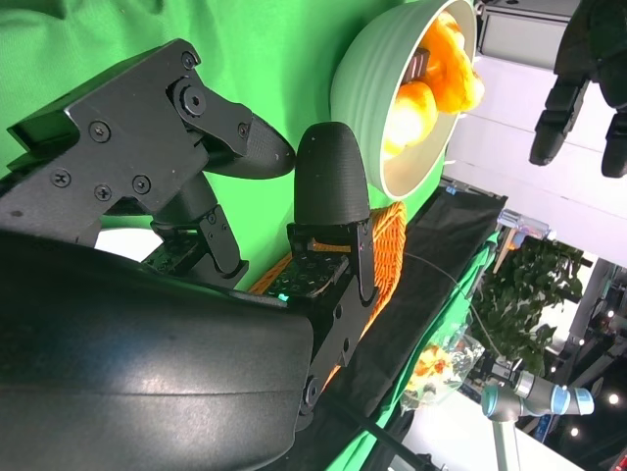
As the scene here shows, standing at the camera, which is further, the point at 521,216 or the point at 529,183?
the point at 529,183

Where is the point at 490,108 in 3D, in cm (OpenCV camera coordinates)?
(105.2, -78.0, 232.8)

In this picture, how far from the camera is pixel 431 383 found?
0.979m

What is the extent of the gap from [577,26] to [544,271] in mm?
4585

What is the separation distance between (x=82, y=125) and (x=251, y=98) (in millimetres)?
246

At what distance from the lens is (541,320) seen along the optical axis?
4.148 metres

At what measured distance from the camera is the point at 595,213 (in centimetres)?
235.4

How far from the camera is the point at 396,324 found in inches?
39.92

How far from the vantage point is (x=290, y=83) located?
1.127ft

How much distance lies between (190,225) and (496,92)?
2.513 metres

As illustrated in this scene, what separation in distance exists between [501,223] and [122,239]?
1296 mm

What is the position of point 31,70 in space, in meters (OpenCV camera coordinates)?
(-0.139, -0.080, 0.182)

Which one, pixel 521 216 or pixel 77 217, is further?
pixel 521 216

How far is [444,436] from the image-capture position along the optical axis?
177.8cm

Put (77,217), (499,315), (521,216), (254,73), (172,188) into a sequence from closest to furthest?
(77,217)
(172,188)
(254,73)
(521,216)
(499,315)

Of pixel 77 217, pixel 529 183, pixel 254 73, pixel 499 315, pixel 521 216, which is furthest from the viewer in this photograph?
pixel 499 315

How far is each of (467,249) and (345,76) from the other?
909 millimetres

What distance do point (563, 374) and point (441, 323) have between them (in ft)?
18.292

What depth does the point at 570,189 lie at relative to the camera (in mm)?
2357

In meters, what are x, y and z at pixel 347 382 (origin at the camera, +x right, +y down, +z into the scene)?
(0.068, 0.362, 0.933)

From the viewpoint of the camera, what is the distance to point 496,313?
4.118 m

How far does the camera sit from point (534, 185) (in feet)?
8.192

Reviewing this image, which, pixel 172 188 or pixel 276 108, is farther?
pixel 276 108
